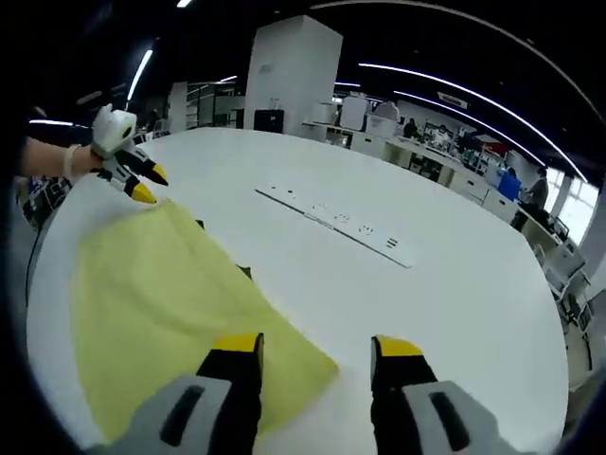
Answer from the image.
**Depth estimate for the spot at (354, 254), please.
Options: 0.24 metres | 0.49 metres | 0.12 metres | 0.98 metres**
0.24 metres

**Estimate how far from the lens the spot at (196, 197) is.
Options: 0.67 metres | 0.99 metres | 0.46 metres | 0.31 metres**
0.31 metres

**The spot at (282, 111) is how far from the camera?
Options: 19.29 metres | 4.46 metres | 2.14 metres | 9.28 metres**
2.14 metres

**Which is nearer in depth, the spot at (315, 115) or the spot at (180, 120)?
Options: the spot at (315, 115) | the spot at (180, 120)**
the spot at (315, 115)

